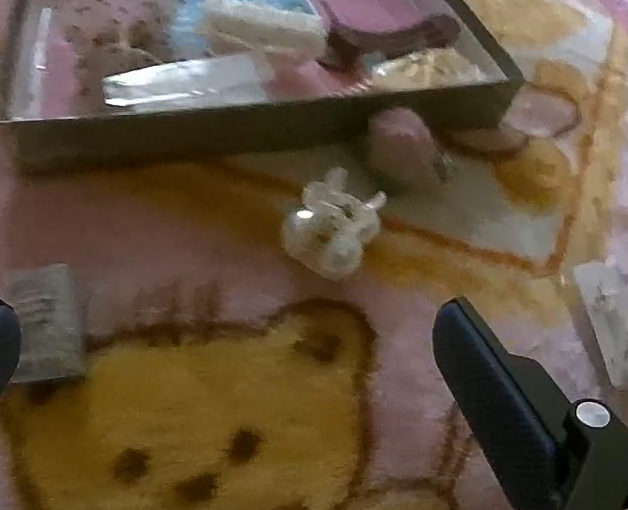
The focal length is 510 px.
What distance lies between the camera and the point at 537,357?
224mm

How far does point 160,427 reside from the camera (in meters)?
0.179

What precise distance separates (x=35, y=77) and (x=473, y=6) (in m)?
0.367

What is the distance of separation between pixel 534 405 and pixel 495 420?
1.1cm

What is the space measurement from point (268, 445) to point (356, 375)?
0.149 feet

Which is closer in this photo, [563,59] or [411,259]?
[411,259]

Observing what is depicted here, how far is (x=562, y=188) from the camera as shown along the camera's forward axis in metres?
0.296

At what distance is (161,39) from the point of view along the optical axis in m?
0.266

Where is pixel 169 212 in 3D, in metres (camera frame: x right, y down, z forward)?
(-0.068, -0.019, 0.233)

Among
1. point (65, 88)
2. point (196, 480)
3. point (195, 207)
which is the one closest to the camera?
point (196, 480)

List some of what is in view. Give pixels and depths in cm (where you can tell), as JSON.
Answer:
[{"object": "shallow dark box", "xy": [224, 140], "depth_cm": 24.8}, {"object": "pearly white hair clip", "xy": [331, 223], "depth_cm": 21.7}, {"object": "grey packet", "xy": [44, 320], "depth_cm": 17.2}, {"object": "blanket", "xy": [182, 466], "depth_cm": 17.3}, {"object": "pink fuzzy clip", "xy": [402, 145], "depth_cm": 24.7}, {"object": "clear earring card", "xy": [608, 310]}]

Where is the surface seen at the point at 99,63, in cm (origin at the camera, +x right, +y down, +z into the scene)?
(-11.6, -10.4, 24.6)

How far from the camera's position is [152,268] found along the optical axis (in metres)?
0.216

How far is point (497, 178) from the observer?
0.289 m

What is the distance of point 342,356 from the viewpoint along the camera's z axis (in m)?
0.209

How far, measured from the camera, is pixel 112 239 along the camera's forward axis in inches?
8.67

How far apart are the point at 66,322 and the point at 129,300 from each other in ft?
0.113
